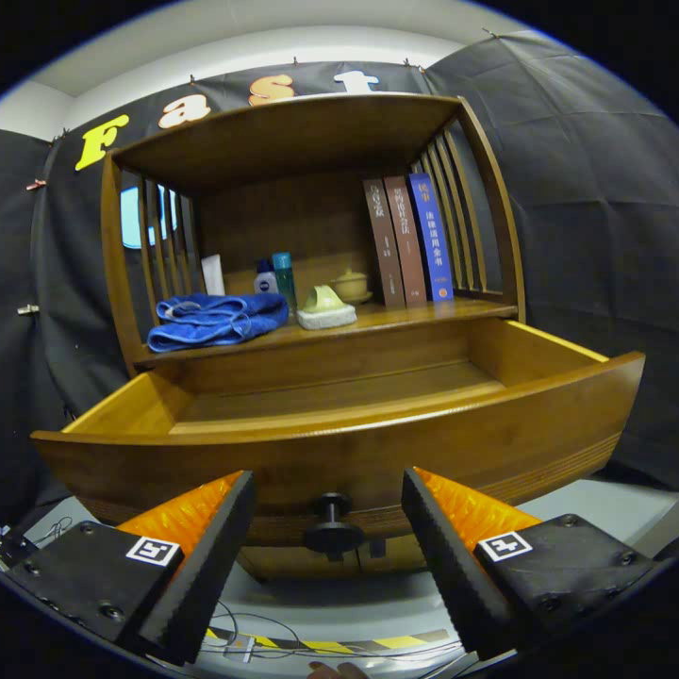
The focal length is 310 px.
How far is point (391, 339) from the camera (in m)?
0.477
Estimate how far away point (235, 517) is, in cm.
10.7
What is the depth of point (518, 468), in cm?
16.6
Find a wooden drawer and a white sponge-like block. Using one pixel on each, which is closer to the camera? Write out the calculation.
Wooden drawer: pixel (474, 399), depth ≈ 15.9 cm
White sponge-like block: pixel (340, 317), depth ≈ 39.1 cm
Compare the depths: 15.9 < 39.1
Closer: wooden drawer
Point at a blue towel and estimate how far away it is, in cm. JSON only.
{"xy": [210, 319], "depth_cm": 40.6}
